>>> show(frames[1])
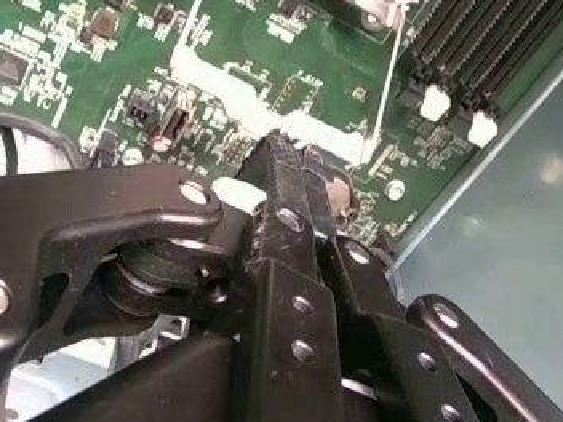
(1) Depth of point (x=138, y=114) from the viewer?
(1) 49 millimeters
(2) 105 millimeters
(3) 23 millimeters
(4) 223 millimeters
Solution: 4
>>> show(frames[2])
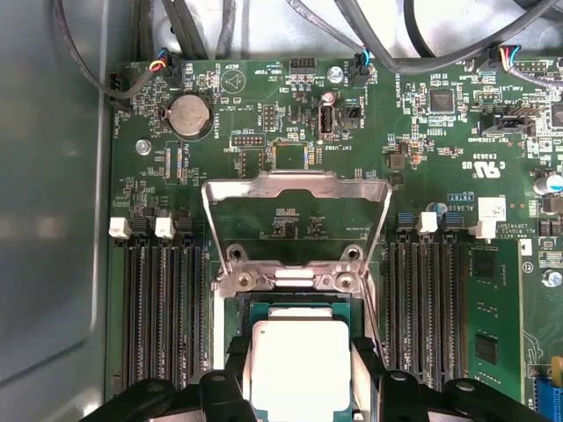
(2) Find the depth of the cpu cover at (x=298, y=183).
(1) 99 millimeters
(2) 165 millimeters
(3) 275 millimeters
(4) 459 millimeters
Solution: 2
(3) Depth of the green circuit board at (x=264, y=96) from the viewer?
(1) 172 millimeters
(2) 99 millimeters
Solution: 1
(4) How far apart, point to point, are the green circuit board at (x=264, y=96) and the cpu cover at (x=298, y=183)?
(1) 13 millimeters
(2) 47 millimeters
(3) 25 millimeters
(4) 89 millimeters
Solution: 2
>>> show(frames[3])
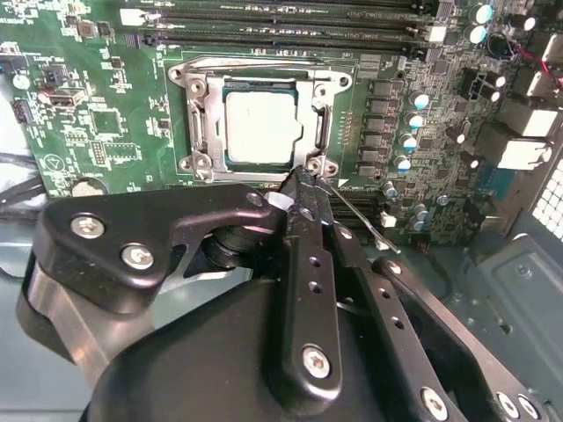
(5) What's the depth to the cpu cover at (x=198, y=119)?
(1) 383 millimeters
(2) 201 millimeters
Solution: 2
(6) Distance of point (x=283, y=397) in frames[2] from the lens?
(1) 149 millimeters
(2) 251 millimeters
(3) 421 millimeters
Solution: 1
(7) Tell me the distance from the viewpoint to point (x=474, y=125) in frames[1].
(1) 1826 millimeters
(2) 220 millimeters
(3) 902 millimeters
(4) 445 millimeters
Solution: 2
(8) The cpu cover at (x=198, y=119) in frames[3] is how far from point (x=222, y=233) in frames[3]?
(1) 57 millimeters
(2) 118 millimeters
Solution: 2
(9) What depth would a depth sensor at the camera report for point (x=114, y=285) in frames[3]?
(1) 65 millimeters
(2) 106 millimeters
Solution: 1
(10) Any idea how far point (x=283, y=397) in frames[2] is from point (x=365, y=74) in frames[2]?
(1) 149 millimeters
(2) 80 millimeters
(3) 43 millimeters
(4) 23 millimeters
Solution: 1
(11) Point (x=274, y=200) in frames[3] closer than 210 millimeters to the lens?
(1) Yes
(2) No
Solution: 1
